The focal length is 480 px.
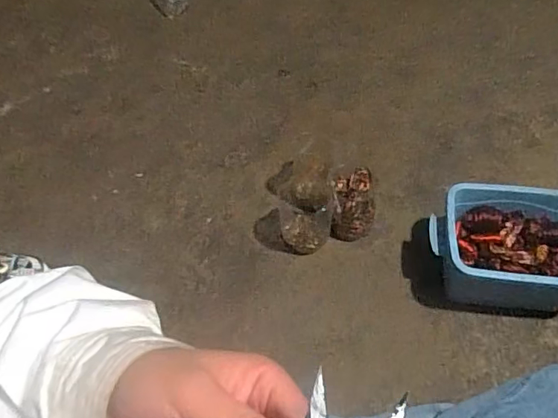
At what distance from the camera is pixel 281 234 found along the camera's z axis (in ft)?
3.302

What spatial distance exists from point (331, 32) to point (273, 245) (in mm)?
799

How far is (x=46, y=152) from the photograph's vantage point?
131.9cm

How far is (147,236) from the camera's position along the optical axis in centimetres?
108.7

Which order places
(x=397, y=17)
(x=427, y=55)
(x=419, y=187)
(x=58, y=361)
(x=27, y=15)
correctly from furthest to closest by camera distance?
(x=27, y=15) > (x=397, y=17) > (x=427, y=55) > (x=419, y=187) > (x=58, y=361)

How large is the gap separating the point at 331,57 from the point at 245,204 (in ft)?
1.870

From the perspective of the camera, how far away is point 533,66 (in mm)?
1218

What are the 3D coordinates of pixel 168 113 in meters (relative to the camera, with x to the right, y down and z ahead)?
(-0.306, -0.267, 1.358)

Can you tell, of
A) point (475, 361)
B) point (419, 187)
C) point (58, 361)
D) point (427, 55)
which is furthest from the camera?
point (427, 55)

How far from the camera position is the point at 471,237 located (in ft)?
2.787

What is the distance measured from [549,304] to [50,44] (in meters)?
1.628

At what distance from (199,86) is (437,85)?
67.2 centimetres

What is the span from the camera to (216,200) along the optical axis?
1.131m

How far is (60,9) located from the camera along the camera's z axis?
1.721m

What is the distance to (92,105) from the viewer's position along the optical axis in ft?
4.584

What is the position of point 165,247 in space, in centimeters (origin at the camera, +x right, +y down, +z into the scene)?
(-24.9, 8.4, 107.1)

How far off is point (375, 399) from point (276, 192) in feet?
1.620

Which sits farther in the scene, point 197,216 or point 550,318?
point 197,216

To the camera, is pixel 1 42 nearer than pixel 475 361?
No

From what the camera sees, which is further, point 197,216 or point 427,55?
point 427,55

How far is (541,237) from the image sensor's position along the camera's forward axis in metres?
0.827

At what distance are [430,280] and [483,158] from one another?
0.354 m

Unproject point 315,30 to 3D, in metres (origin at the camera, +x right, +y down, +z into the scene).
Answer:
(0.116, -0.563, 1.498)
